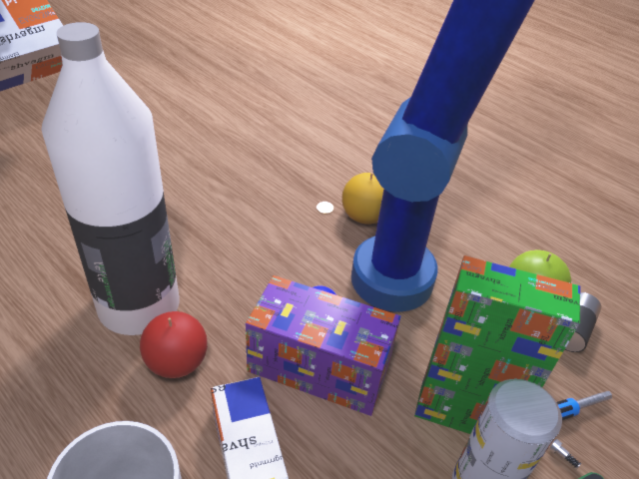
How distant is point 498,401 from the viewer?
44.9 cm

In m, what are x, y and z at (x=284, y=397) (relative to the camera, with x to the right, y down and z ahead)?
(-0.034, 0.153, 0.591)

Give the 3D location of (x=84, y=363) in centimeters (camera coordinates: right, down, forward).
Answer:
(-23.4, 12.4, 60.3)

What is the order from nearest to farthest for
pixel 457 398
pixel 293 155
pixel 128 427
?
pixel 128 427 < pixel 457 398 < pixel 293 155

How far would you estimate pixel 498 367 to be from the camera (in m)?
0.50

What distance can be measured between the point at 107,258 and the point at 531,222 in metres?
0.53

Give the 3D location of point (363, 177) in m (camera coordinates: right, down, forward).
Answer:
(0.054, -0.077, 0.750)

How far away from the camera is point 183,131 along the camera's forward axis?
2.946 feet

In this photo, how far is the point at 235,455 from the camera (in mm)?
506

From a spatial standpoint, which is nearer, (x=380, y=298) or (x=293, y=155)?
(x=380, y=298)

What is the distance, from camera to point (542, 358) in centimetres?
47.7

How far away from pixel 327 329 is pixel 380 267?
13.5 centimetres

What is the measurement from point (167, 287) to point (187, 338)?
0.07m

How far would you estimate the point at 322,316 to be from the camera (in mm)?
565

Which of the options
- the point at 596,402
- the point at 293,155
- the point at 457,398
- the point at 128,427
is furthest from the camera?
the point at 293,155

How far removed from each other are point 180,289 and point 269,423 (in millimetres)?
215

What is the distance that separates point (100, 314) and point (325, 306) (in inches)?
9.42

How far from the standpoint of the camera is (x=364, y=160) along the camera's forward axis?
874 mm

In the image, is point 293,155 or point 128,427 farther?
point 293,155

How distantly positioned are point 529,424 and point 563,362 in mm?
231

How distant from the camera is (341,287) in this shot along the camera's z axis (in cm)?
69.7

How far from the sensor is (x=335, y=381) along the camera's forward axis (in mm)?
564
